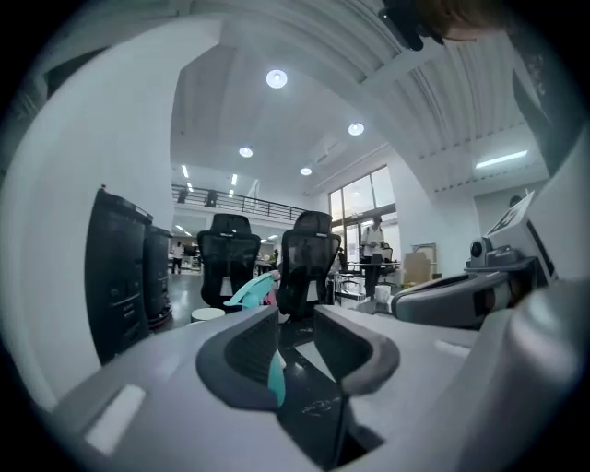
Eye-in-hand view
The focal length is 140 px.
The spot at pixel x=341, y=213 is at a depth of 640 cm.
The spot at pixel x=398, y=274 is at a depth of 323 cm.
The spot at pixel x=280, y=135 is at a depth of 451 cm.
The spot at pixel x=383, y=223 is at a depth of 473 cm.
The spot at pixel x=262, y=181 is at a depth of 680 cm.
